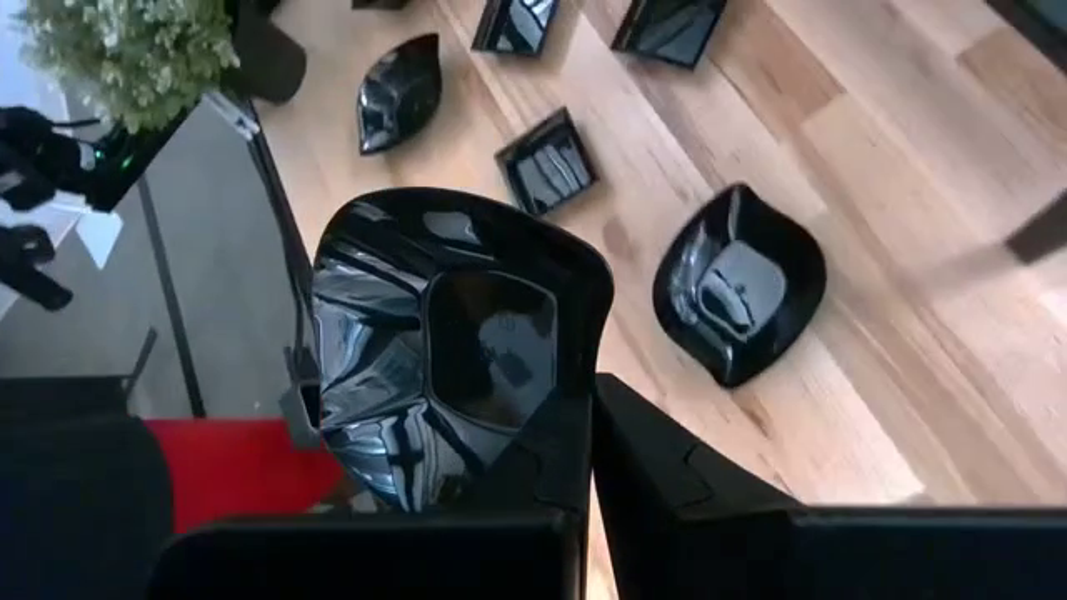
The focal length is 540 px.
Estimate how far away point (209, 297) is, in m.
1.988
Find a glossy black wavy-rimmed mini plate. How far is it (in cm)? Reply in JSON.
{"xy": [739, 289], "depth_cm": 29.0}
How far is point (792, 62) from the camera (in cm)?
31.2
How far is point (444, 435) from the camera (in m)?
0.116
